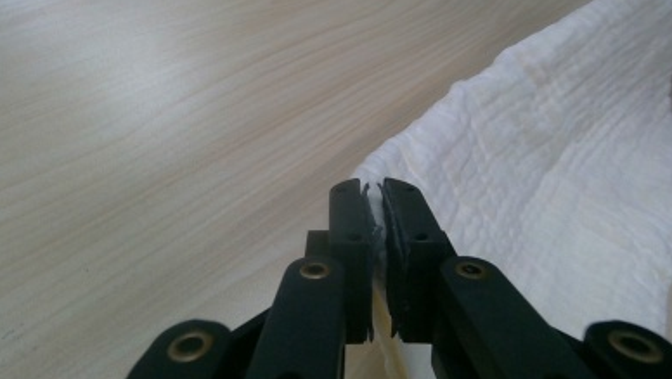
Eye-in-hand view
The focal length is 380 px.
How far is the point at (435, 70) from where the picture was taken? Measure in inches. The camera sees the point at (435, 70) at a depth of 10.4 inches.
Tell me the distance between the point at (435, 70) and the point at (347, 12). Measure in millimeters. A string stretched from the point at (435, 70) to the point at (347, 12) would measure 86 millimeters.
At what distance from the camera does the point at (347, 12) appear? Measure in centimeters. Seen from the camera, the point at (347, 12) lies at a depth of 29.1 centimeters.
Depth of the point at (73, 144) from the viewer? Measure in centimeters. From the viewpoint of this photo, the point at (73, 144) is 18.3 centimeters away.
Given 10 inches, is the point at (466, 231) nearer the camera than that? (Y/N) Y
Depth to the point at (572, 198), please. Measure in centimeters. Looking through the camera, the point at (572, 198) is about 19.7 centimeters away.
